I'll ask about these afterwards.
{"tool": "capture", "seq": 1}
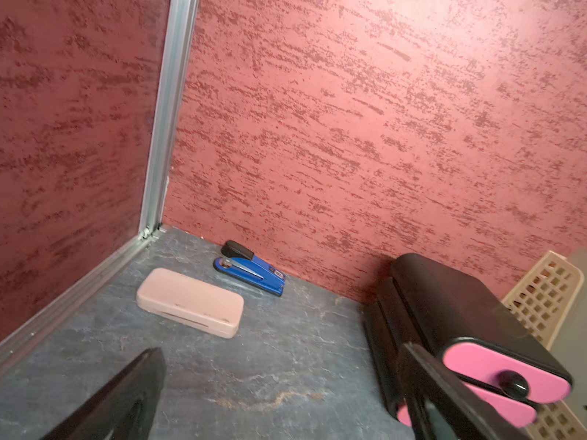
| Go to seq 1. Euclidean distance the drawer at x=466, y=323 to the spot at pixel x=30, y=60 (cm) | 57.8 |
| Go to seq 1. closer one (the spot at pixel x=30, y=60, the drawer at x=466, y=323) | spot at pixel x=30, y=60 |
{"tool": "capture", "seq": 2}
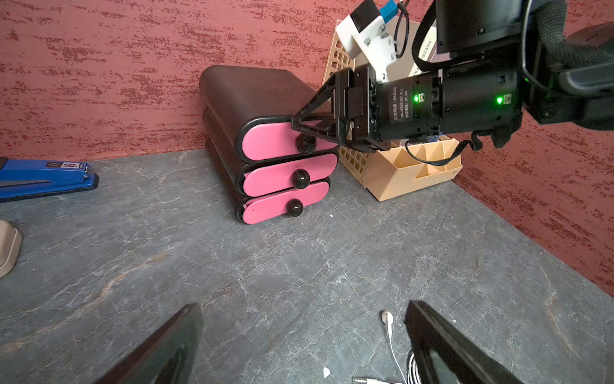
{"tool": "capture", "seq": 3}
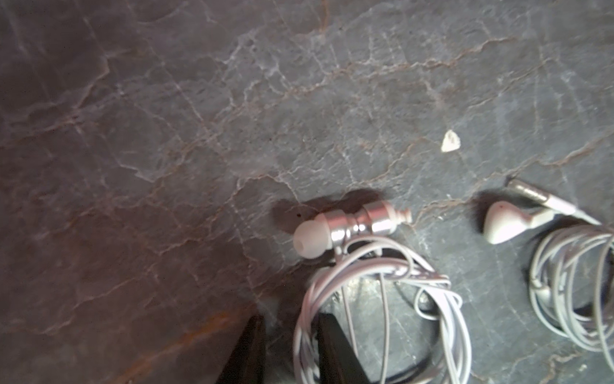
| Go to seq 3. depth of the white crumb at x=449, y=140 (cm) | 10.7 |
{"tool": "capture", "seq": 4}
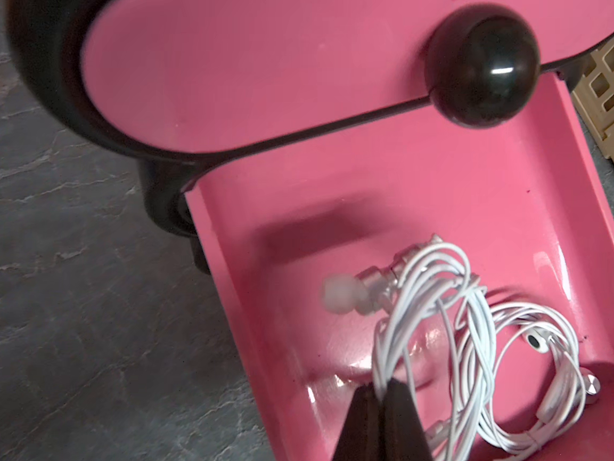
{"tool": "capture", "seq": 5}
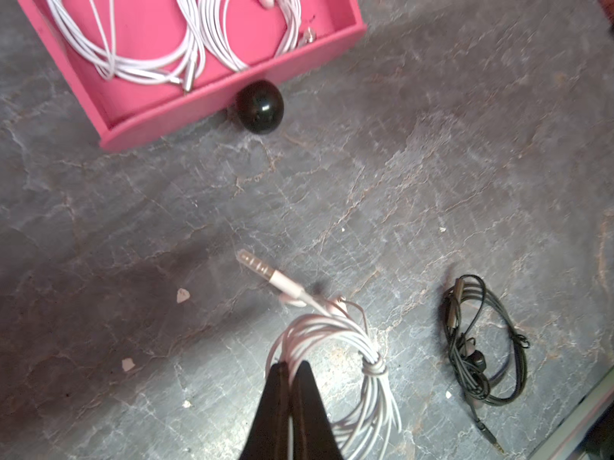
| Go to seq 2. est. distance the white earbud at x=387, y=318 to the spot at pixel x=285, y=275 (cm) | 15.6 |
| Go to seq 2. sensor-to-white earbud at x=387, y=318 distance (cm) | 30.4 |
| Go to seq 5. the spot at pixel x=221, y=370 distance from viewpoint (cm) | 16.9 |
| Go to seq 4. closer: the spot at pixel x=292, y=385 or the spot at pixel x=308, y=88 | spot at pixel x=308, y=88 |
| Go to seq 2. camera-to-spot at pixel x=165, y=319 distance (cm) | 25.6 |
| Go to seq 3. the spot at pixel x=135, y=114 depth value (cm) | 8.3 |
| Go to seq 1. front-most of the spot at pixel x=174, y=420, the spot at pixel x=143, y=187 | spot at pixel x=174, y=420 |
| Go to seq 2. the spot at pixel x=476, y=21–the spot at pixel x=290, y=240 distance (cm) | 32.8 |
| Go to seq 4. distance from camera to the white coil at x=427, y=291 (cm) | 10.0 |
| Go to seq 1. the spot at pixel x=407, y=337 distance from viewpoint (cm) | 41.3 |
